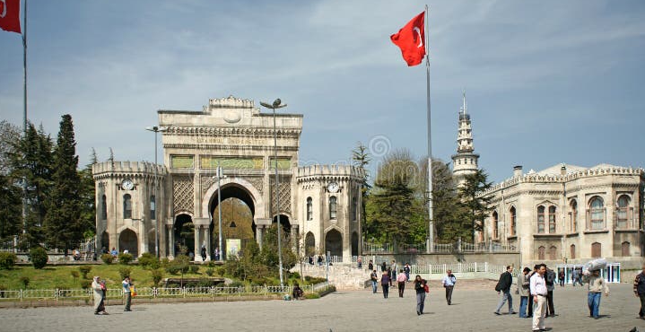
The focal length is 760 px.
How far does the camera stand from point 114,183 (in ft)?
175

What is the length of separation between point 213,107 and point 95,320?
3727cm

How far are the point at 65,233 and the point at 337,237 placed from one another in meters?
19.1

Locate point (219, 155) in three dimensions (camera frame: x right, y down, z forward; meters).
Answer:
(-7.69, -0.77, 56.73)

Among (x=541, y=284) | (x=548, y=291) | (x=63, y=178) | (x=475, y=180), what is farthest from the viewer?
(x=475, y=180)

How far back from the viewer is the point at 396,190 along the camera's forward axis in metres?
54.2

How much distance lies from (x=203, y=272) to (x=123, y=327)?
23.4 metres

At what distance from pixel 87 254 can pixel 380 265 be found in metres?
19.0

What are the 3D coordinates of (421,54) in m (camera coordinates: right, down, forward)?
(6.73, -7.62, 51.86)

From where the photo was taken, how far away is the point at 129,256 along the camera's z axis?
4397 cm

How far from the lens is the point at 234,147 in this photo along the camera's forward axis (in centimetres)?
5697

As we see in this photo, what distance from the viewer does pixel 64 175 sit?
50631 millimetres

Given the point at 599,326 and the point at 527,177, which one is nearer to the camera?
the point at 599,326

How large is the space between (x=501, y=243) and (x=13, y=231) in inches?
1600

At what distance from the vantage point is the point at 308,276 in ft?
143

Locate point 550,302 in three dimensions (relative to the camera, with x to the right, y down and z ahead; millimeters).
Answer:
(6176, 3708, 20645)

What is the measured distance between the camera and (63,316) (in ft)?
75.3

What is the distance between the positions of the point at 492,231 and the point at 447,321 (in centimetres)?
5381

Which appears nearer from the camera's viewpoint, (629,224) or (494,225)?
(629,224)

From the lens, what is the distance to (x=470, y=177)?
62301mm

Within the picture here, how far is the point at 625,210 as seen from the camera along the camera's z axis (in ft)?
191

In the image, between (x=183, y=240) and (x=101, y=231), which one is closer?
(x=101, y=231)

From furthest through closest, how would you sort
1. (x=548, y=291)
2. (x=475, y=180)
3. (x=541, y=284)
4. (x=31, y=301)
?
(x=475, y=180)
(x=31, y=301)
(x=548, y=291)
(x=541, y=284)
